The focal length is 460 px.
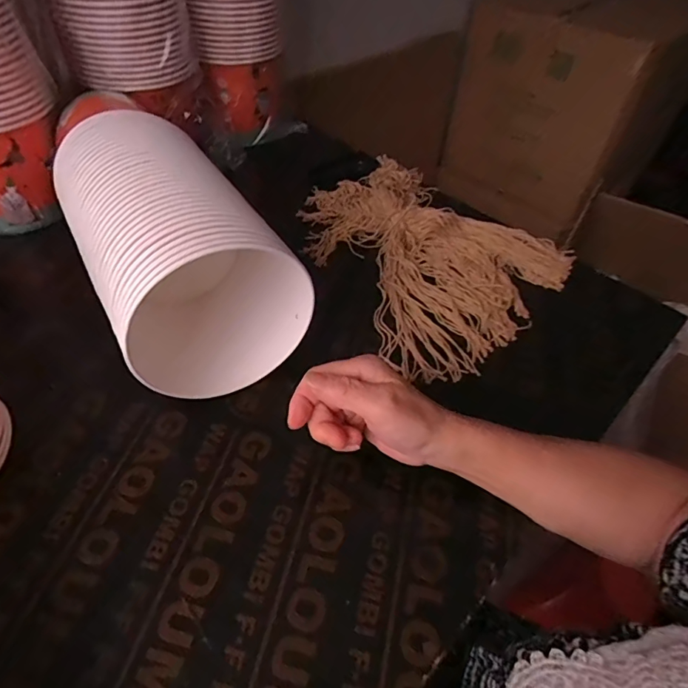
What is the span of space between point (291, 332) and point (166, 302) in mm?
140

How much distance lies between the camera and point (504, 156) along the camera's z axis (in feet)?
3.99

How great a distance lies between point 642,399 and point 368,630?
0.60 meters

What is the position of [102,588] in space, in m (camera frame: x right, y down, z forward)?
(-0.172, 0.175, 0.332)

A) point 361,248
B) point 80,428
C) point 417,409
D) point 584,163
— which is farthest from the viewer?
point 584,163

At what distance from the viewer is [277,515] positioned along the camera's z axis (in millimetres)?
376

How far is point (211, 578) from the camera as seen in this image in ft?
1.12

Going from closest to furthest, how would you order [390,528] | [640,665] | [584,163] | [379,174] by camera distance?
[640,665]
[390,528]
[379,174]
[584,163]

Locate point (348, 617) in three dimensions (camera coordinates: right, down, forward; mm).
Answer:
(3, 195, 331)

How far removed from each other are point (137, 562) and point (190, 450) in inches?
3.75

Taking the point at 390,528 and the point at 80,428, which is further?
the point at 80,428

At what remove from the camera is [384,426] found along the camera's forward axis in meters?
0.33

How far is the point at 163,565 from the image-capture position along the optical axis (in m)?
0.34

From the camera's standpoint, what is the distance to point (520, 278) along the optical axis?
590 millimetres

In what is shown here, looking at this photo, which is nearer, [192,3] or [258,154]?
[192,3]

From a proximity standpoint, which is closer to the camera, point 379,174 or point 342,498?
point 342,498

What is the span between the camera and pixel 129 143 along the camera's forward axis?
1.457ft

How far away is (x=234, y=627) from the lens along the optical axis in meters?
0.32

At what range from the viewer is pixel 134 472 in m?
0.39

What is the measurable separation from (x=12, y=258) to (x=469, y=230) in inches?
23.66

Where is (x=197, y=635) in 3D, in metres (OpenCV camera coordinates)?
(-0.100, 0.198, 0.317)

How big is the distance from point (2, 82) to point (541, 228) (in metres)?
1.32
